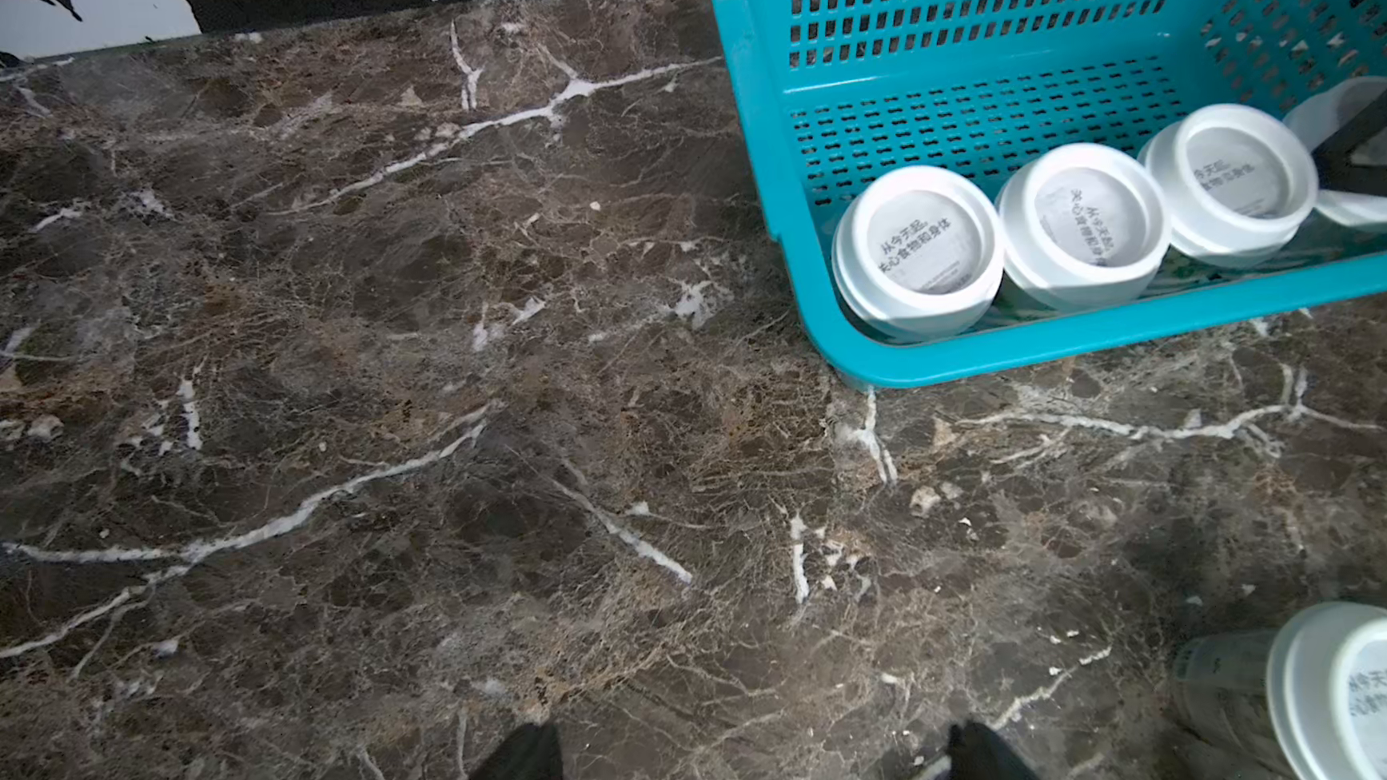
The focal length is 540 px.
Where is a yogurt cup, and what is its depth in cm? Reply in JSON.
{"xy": [1233, 171], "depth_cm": 24.7}
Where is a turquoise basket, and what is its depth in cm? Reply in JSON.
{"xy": [962, 74], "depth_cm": 34.8}
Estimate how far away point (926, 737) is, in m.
0.244
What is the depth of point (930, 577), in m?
0.263
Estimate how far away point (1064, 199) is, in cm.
24.1
